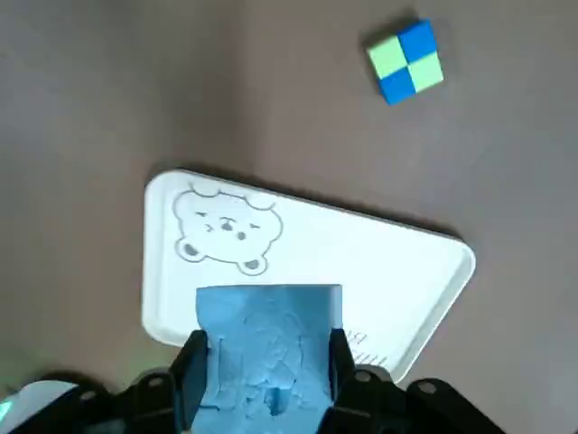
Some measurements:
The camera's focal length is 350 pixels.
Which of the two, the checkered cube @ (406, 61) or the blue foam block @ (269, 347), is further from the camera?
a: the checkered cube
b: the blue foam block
a: the checkered cube
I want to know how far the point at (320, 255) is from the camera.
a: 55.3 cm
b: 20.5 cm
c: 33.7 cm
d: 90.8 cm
c: 33.7 cm
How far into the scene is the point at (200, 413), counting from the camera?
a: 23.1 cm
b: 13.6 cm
b: 13.6 cm
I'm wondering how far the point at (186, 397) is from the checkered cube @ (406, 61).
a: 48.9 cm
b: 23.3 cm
b: 23.3 cm
